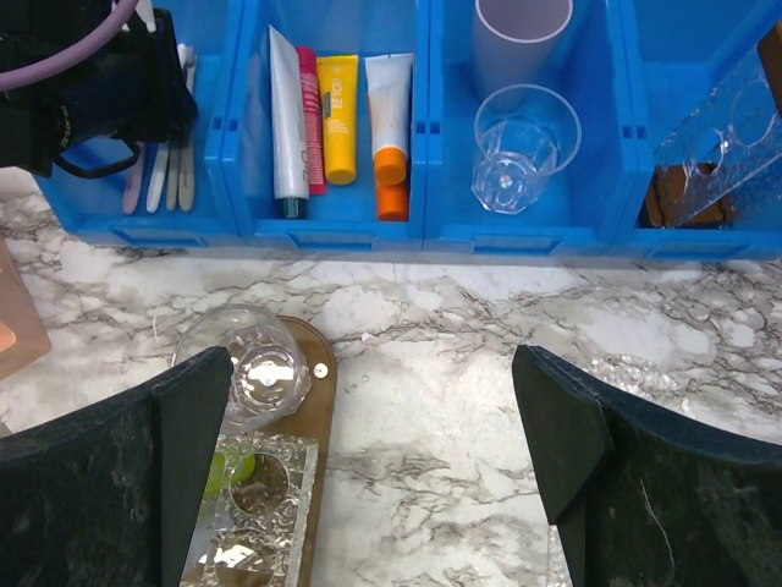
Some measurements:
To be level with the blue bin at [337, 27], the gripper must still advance 41.4 centimetres.
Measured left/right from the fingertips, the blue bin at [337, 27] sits 4.0 centimetres left.
